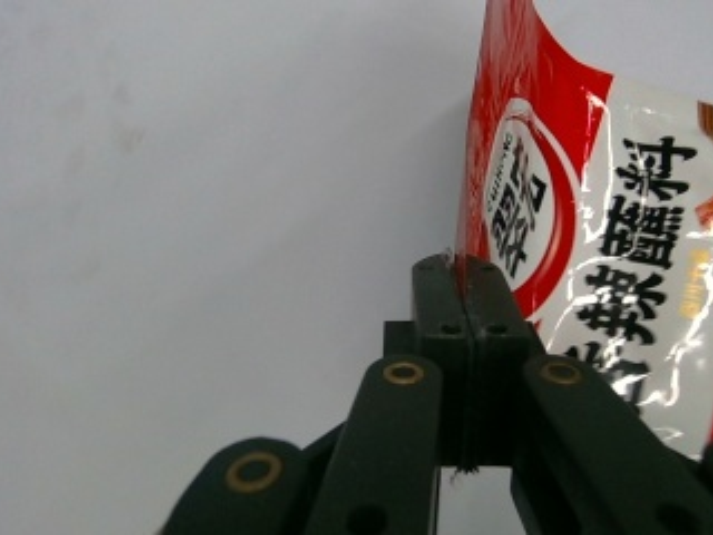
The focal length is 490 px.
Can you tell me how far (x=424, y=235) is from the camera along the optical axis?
18.3cm

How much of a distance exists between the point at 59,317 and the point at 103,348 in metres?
0.021

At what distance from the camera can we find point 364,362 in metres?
0.169

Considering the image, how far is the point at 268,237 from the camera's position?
0.186 m

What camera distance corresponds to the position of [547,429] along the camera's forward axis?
6.3 centimetres

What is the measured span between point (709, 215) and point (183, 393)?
18.5 cm

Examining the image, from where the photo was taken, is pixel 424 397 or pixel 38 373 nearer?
pixel 424 397

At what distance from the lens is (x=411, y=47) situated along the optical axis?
0.695 ft

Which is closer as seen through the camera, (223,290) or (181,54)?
(223,290)

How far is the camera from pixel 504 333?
0.263ft

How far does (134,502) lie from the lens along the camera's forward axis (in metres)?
0.159

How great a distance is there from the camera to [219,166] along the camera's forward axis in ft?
0.649

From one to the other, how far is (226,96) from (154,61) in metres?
0.037

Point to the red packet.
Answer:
[687, 302]

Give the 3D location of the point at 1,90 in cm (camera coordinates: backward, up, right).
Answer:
(-21.4, 7.4, -14.7)

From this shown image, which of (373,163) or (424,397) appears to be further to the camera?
(373,163)

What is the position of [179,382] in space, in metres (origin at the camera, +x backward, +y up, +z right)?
(-0.171, -0.039, -0.060)
